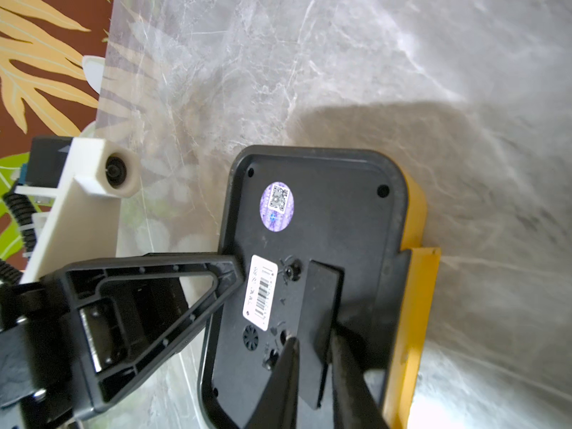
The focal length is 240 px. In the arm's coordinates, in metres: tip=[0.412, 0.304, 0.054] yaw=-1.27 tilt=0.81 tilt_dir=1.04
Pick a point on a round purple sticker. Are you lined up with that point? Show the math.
Round purple sticker: at (276, 204)
Spot straight below the gripper: (319, 348)
Error right in the picture ≈ -0.029 m
Error up in the picture ≈ 0.057 m
Picture right, in the arm's axes = (cos(yaw), sin(yaw)) = (cos(-1.27), sin(-1.27)) = (0.296, -0.955)
Picture up, in the arm's axes = (-sin(yaw), cos(yaw)) = (0.955, 0.296)
Move = error right × picture right + error up × picture up = -0.029 × (0.296, -0.955) + 0.057 × (0.955, 0.296) = (0.046, 0.045) m
Target = tip + move = (0.412, 0.304) + (0.046, 0.045) = (0.458, 0.349) m
Length of the move = √(0.046² + 0.045²) = 0.064 m
Lined up (within 0.02 m)? 0.064 ≥ 0.02, so no
